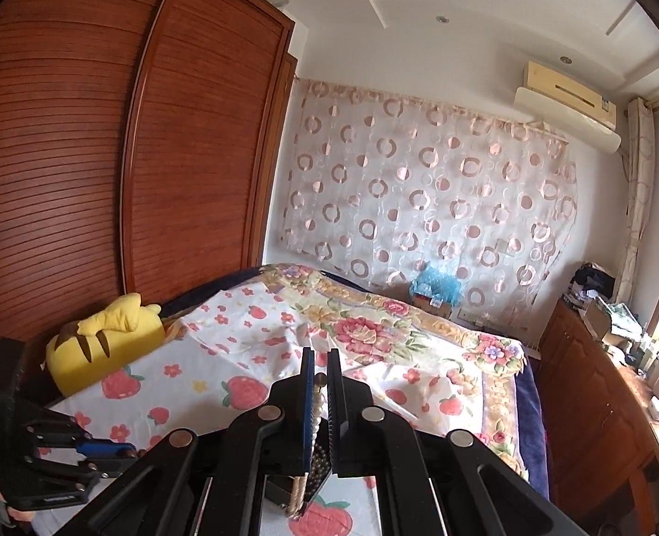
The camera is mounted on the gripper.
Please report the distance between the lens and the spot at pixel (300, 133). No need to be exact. 216 centimeters
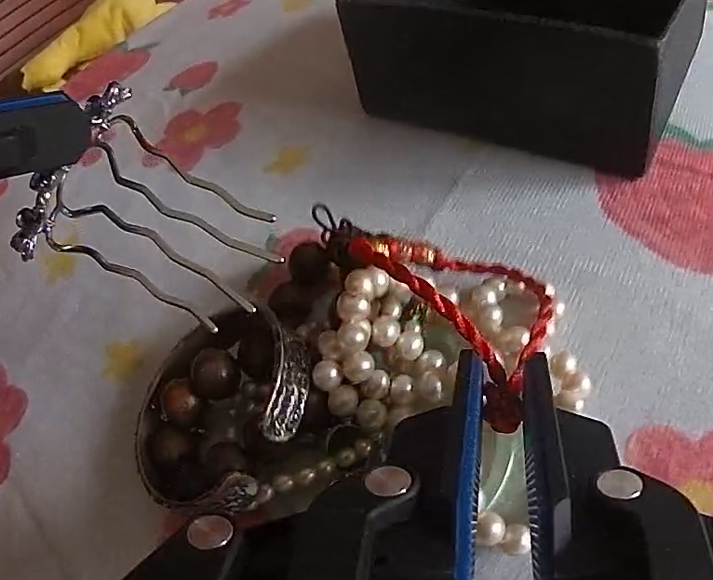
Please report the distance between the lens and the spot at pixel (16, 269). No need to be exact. 24 centimeters
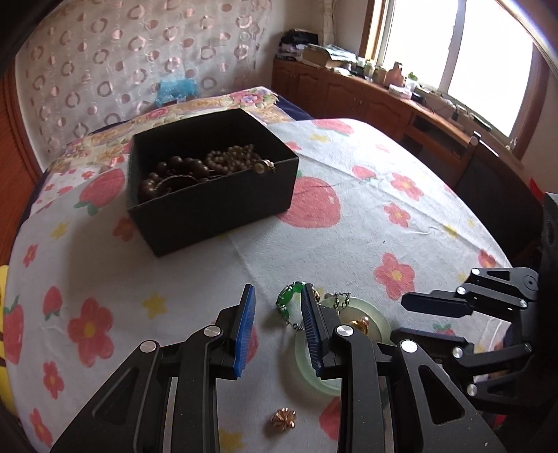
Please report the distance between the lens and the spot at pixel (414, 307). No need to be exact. 13 centimeters
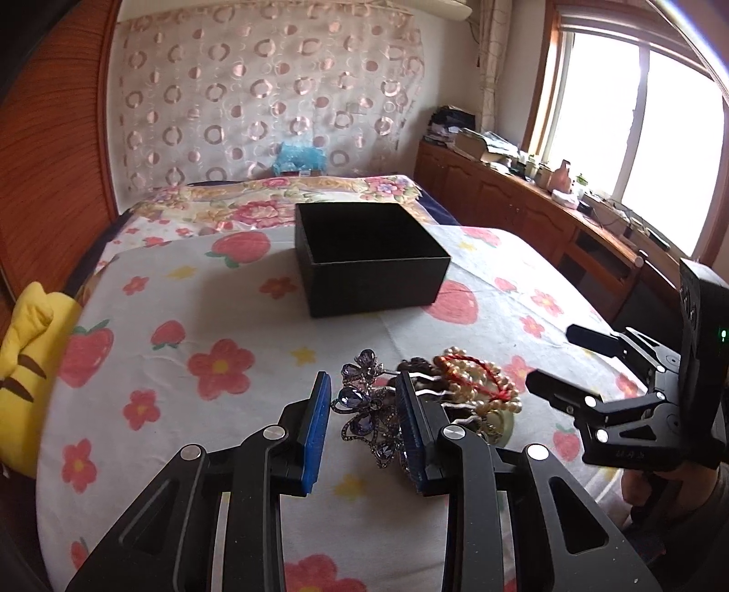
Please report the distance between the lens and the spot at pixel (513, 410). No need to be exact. 17 centimeters
